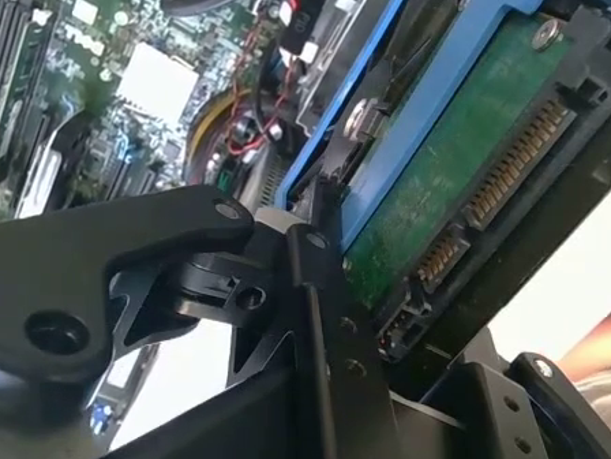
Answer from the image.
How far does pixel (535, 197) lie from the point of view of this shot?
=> 9.2 cm.
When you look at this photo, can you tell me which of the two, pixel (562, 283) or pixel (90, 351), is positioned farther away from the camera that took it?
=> Pixel (562, 283).
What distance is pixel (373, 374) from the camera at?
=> 8.2 cm.
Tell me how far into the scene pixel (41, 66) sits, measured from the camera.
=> 39.0 cm.
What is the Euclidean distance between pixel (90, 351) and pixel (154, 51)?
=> 34.7 cm.
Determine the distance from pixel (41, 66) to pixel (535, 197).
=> 38.6 cm.
